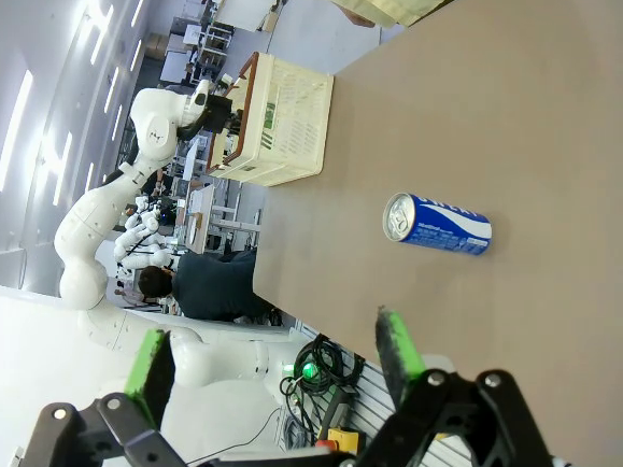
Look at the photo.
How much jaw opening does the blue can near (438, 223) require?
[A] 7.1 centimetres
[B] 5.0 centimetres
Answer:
B
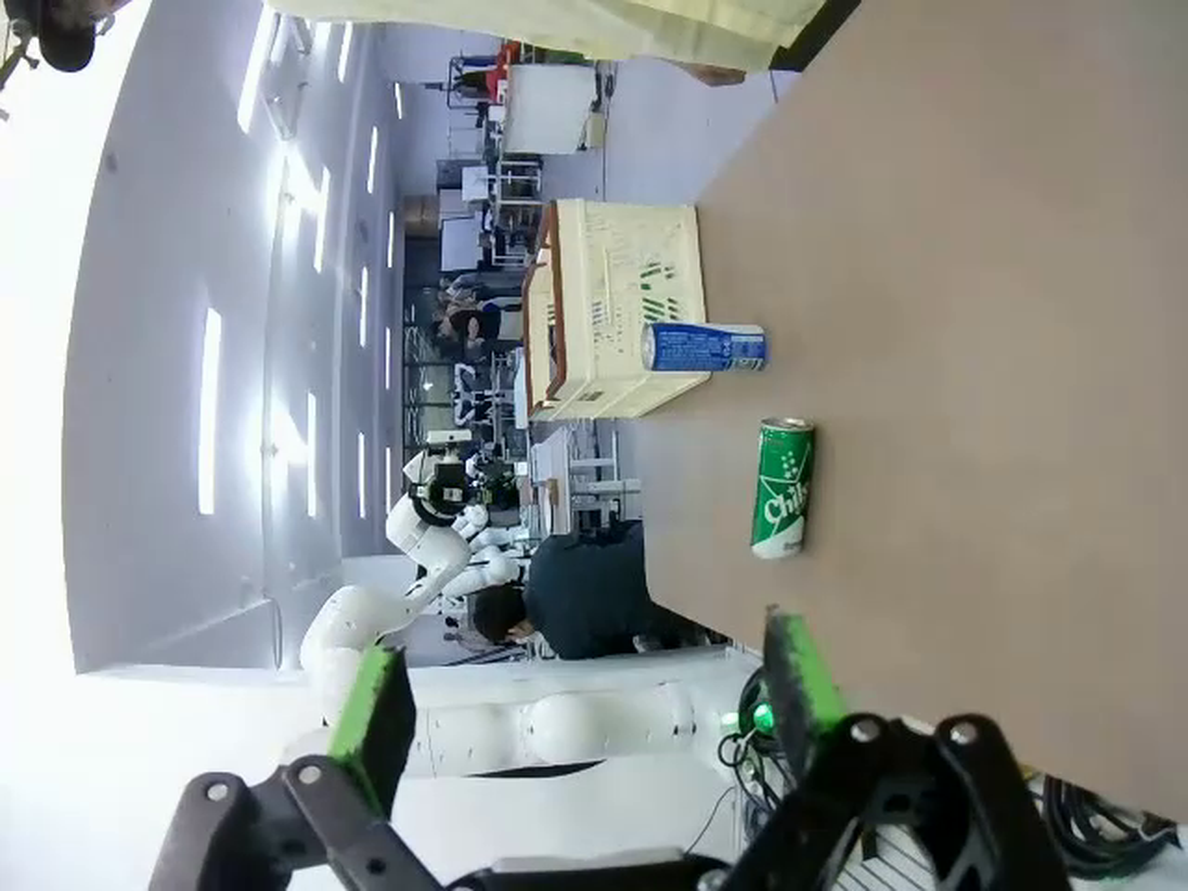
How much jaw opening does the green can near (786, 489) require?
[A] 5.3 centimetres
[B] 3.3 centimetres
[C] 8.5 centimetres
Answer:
A
